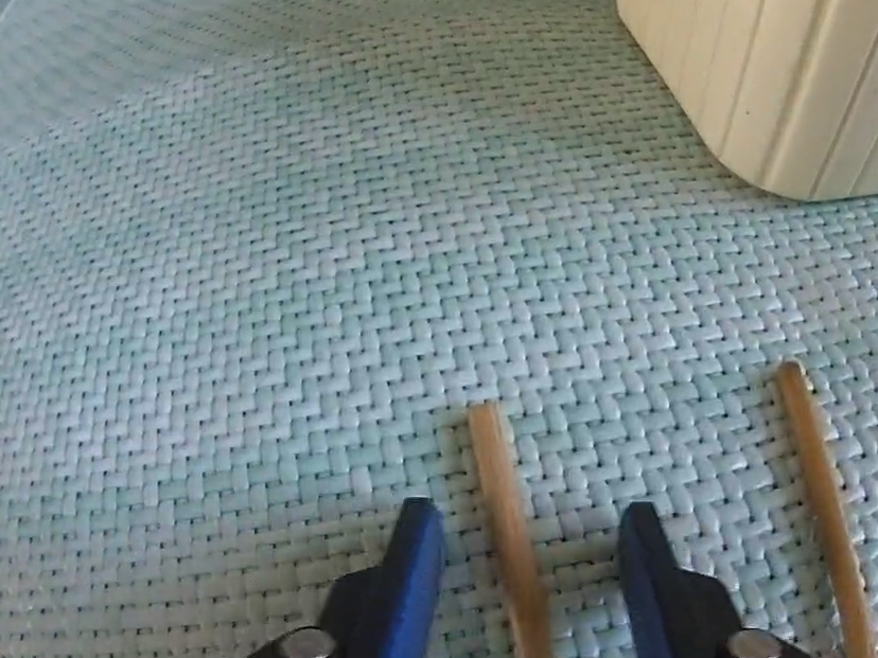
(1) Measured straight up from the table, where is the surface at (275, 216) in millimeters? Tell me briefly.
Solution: It's 0 millimetres up.
